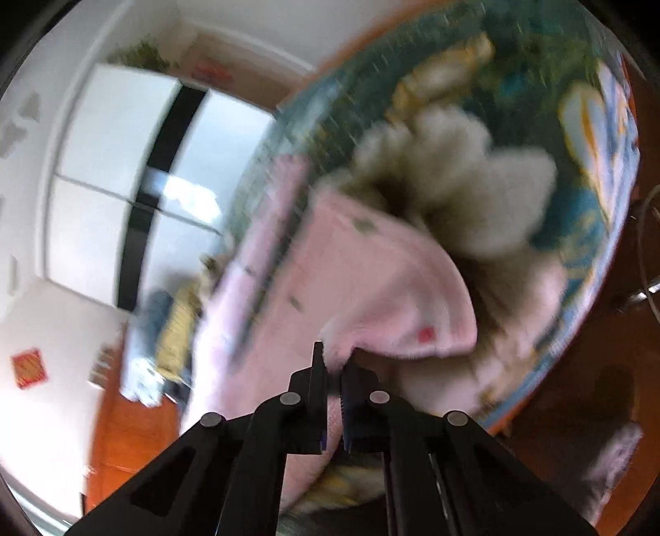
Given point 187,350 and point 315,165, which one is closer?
point 315,165

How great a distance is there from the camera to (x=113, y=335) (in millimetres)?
1588

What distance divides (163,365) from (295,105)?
3.074ft

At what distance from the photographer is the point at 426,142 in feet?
0.446

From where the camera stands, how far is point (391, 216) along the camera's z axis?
0.499 ft

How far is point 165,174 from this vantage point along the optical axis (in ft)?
4.986

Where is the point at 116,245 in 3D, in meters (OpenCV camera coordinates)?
(-1.809, -0.320, 1.586)

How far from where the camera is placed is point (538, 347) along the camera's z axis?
0.074 metres

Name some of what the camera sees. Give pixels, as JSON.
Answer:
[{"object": "blanket", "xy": [578, 215]}]

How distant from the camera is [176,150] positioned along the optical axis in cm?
146.7

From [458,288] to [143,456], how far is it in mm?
1669

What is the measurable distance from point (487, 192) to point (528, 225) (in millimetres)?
27

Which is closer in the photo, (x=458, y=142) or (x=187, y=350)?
(x=458, y=142)

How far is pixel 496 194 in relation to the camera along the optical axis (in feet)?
0.301

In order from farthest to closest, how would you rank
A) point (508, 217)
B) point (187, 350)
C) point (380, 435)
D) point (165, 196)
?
point (165, 196) → point (187, 350) → point (508, 217) → point (380, 435)

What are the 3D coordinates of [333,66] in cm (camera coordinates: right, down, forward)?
(1.1, -55.4, 47.2)

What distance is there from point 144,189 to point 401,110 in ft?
6.879

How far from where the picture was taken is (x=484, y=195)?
0.320ft
